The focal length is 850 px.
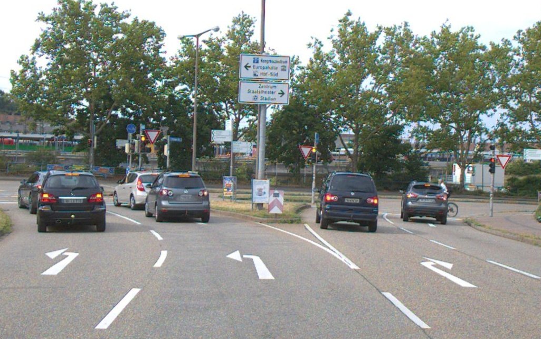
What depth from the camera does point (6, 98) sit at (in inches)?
2437

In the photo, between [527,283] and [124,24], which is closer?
[527,283]

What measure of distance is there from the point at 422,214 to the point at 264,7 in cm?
1035

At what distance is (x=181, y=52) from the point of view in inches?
2643

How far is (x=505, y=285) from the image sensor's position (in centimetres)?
1319

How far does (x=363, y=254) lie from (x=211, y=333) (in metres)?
9.42

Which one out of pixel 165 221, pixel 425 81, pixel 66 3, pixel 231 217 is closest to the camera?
pixel 165 221

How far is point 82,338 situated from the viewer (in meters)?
7.85

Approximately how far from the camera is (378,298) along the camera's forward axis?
11.1 meters

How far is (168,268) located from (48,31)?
51114 mm

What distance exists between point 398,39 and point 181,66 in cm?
1857

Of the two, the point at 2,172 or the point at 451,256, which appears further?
the point at 2,172

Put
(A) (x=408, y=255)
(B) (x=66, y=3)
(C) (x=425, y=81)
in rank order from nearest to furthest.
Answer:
1. (A) (x=408, y=255)
2. (B) (x=66, y=3)
3. (C) (x=425, y=81)

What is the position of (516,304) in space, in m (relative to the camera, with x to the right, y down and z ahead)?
(3.22, 1.67, 11.15)

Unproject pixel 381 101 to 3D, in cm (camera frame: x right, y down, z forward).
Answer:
(950, -558, 7330)

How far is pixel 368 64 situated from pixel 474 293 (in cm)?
6193

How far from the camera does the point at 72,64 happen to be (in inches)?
2487

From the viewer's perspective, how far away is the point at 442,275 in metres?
14.2

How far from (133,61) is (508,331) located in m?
56.5

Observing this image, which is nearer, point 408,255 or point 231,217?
point 408,255

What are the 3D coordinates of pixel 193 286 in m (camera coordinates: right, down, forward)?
(-1.08, 1.56, 11.86)

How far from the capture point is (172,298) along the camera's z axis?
10.5 m

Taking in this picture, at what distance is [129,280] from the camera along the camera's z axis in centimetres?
1218
